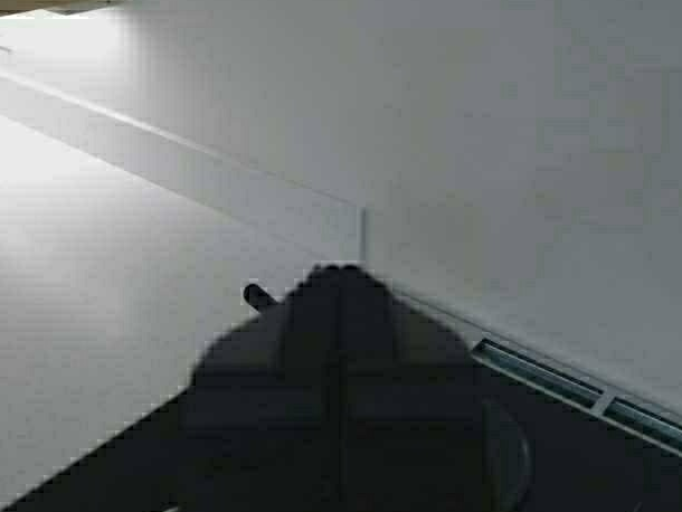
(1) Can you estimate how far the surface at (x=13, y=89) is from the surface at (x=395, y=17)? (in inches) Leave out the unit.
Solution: 36.8
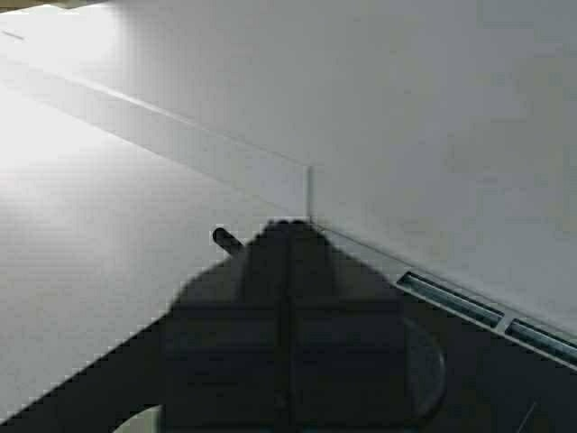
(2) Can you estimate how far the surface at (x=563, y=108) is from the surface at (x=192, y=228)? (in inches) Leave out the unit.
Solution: 23.6
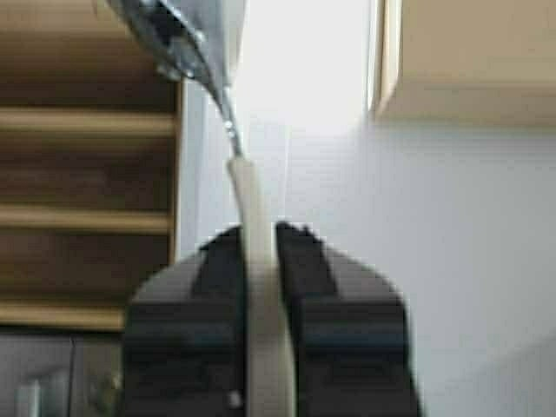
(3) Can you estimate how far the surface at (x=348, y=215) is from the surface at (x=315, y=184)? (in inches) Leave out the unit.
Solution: 4.4
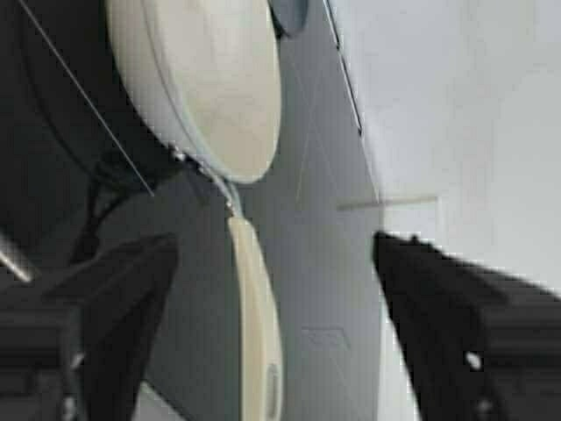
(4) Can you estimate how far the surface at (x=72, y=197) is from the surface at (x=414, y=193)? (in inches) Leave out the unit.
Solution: 32.0
